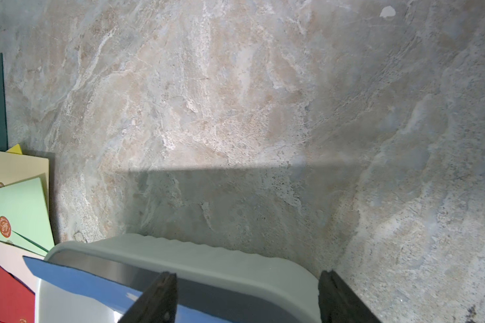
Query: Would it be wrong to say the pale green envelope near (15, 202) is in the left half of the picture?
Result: No.
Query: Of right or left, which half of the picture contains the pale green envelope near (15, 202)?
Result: Left.
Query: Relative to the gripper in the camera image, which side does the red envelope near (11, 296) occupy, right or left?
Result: Left.
